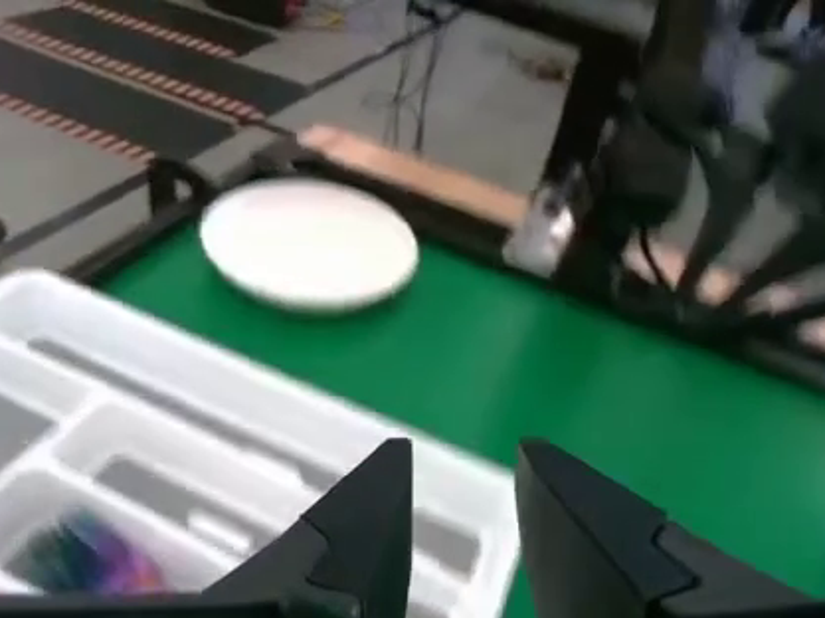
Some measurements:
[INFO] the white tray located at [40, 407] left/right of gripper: Left.
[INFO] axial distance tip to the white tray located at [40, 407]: 0.292 m.
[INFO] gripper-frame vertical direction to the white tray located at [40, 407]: Down.
